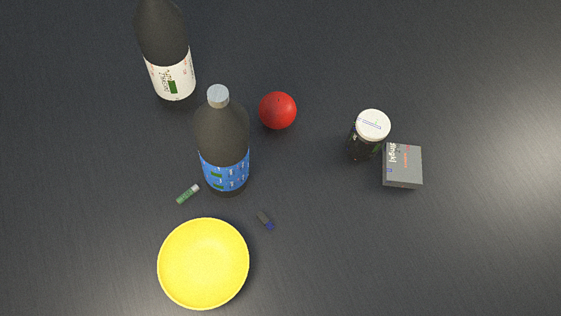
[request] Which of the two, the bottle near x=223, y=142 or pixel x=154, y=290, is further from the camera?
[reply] Pixel x=154, y=290
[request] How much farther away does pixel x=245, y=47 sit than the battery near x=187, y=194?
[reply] Approximately 17.9cm
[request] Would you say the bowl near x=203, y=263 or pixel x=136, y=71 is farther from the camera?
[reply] Pixel x=136, y=71
